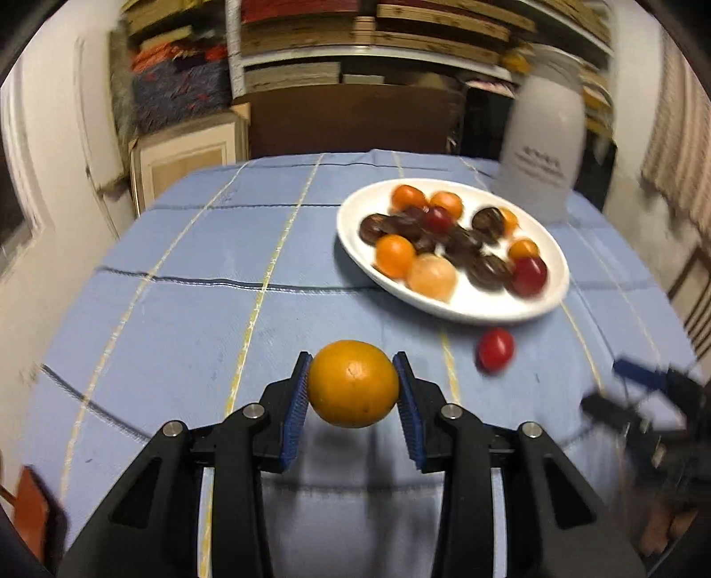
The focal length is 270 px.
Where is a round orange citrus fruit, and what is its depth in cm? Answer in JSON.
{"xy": [353, 383], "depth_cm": 9.3}
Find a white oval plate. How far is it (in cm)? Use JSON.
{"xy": [449, 307], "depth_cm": 18.1}
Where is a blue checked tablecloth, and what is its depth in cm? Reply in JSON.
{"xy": [186, 320], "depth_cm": 21.9}
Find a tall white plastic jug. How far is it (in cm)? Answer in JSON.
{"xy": [544, 147], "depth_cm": 28.6}
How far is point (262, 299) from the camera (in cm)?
23.9
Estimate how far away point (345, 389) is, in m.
0.09
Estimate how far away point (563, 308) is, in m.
0.23
